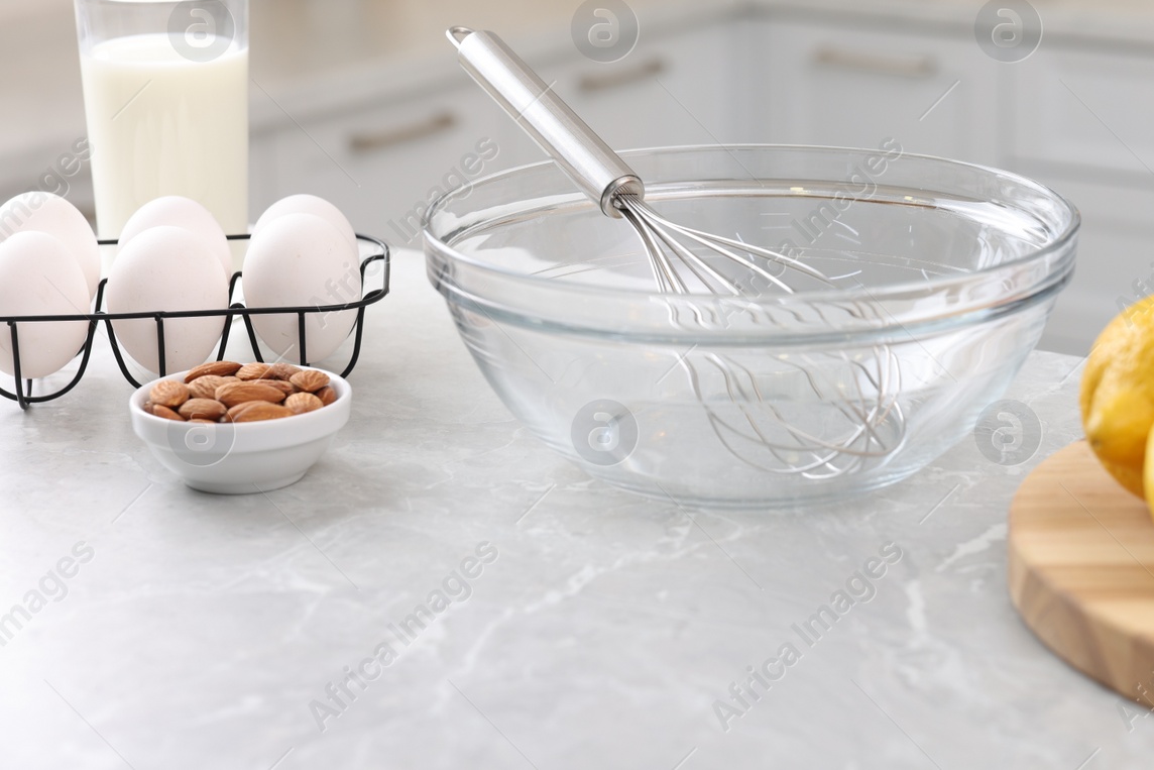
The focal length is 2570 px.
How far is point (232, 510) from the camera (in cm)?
84.2
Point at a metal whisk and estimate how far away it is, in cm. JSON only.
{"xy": [712, 275], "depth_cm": 90.4}
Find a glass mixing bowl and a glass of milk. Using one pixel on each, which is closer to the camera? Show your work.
Glass mixing bowl: pixel (755, 354), depth ~ 80.4 cm
Glass of milk: pixel (163, 94), depth ~ 105.5 cm
Compare the depths: 80.4 < 105.5
Closer: glass mixing bowl
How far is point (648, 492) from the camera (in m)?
0.846
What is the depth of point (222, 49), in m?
1.082
